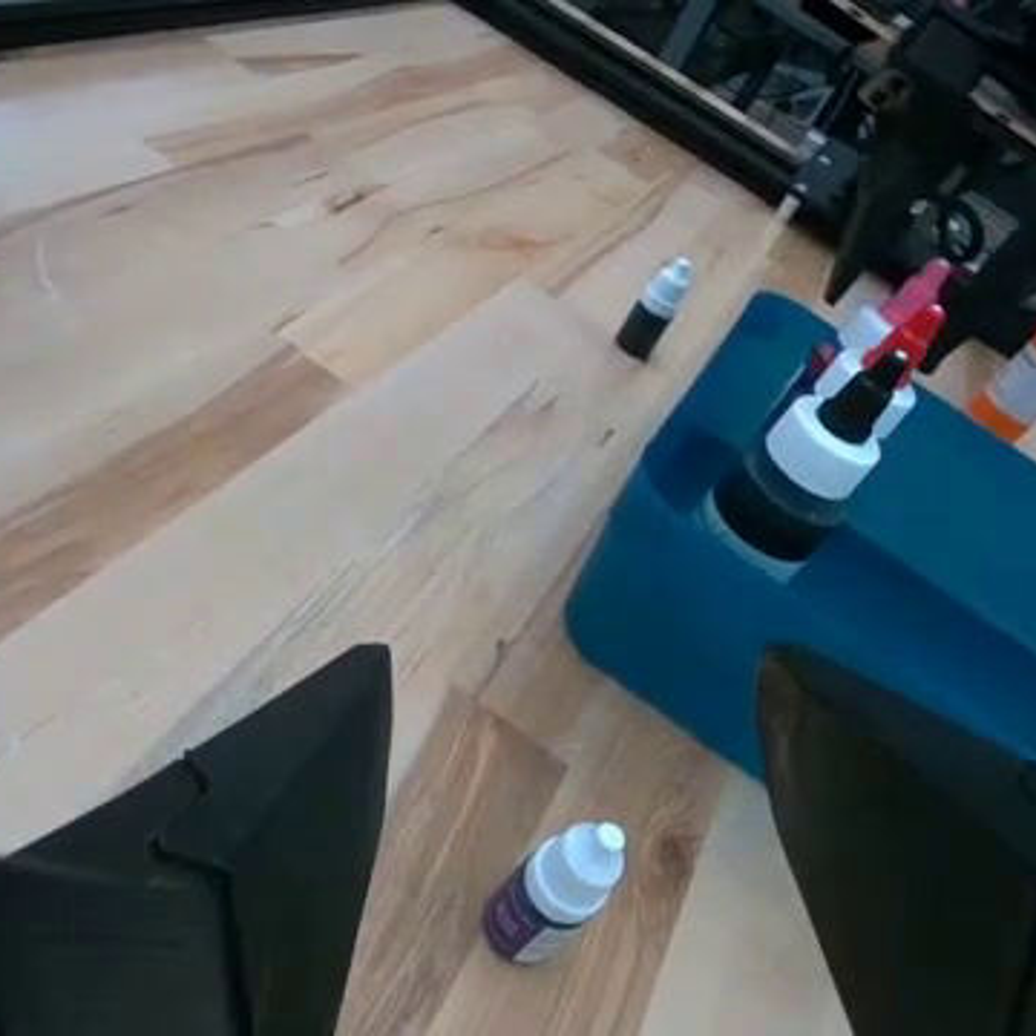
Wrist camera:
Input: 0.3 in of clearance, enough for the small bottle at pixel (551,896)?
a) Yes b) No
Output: b) No
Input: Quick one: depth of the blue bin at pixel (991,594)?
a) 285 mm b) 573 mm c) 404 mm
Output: c) 404 mm
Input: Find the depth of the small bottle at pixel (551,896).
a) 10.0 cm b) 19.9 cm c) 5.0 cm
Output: b) 19.9 cm
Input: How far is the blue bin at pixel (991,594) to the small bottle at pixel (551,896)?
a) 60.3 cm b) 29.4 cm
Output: b) 29.4 cm
